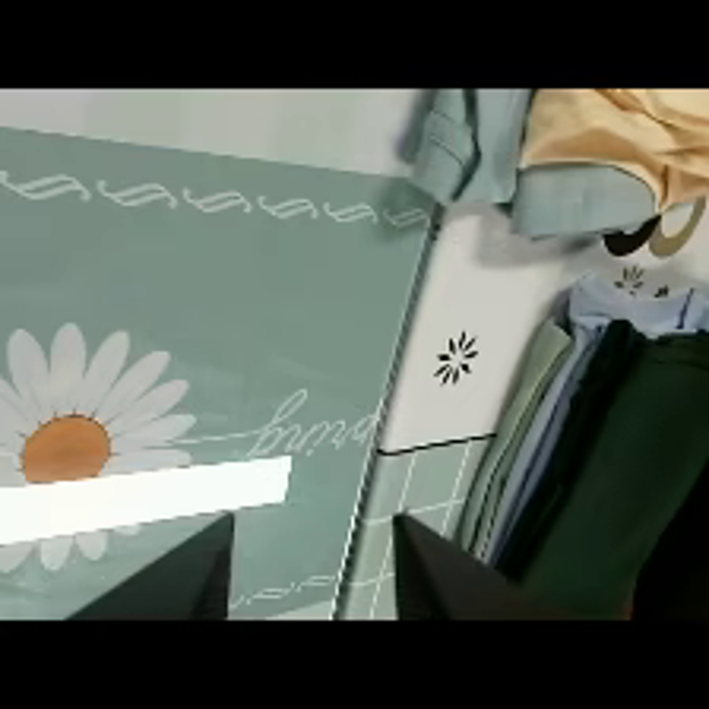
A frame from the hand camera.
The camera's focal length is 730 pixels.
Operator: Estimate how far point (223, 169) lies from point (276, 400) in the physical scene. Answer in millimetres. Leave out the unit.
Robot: 123
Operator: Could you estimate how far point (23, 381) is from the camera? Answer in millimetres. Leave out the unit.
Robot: 301
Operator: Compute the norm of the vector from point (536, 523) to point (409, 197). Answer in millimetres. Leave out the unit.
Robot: 237
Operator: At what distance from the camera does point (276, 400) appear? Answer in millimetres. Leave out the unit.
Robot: 380
